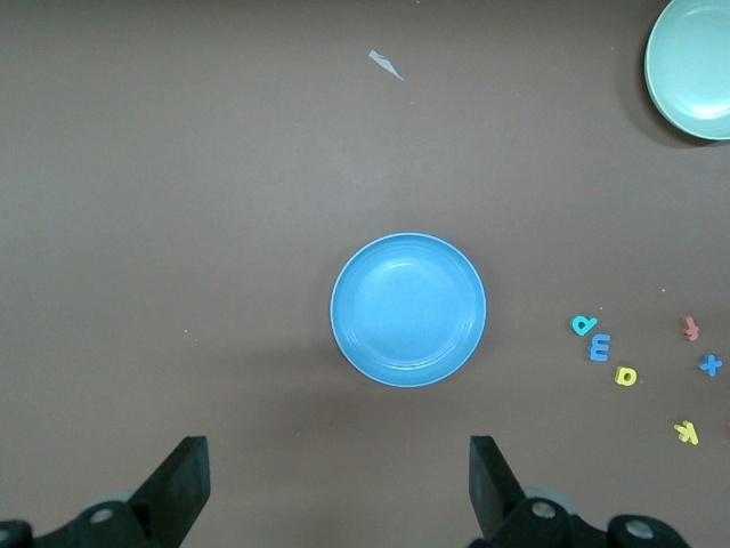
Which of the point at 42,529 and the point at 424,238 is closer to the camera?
the point at 424,238

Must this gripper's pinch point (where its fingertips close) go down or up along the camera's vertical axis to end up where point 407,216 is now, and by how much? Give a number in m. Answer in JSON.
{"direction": "up", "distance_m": 0.143}

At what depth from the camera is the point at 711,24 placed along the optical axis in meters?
0.554

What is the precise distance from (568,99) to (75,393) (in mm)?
752

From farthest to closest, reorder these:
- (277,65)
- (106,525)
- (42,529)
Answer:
(42,529) → (277,65) → (106,525)

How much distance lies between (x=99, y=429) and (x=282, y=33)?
56.9cm

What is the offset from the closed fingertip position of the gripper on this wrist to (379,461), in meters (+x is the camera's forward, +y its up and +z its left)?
(0.437, -0.187, -0.025)

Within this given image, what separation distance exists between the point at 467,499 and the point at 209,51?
681 millimetres

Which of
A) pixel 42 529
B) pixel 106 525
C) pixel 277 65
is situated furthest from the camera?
pixel 42 529

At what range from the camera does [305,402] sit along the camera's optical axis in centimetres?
59.1

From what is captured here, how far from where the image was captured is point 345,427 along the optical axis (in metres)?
0.595

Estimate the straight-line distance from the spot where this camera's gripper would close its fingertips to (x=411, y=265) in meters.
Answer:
0.423

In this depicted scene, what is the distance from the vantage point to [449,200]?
57.4 centimetres

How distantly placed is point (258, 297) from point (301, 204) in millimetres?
133

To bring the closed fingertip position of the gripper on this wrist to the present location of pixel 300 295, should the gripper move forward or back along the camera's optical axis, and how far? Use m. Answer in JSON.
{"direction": "forward", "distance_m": 0.414}

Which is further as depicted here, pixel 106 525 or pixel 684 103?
pixel 684 103

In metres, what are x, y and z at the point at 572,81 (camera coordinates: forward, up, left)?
(0.565, 0.254, -0.262)

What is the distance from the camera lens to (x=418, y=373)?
0.573 m

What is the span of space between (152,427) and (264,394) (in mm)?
157

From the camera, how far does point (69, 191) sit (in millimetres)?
559

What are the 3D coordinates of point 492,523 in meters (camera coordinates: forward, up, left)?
(0.123, -0.068, -0.035)

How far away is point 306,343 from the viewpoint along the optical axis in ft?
1.917

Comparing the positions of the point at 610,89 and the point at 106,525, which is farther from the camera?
the point at 610,89

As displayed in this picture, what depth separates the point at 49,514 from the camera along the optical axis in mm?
594

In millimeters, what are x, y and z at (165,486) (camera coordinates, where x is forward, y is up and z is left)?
(118, -56, 55)

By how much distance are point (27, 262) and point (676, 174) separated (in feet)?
2.805

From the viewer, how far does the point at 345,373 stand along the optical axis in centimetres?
58.9
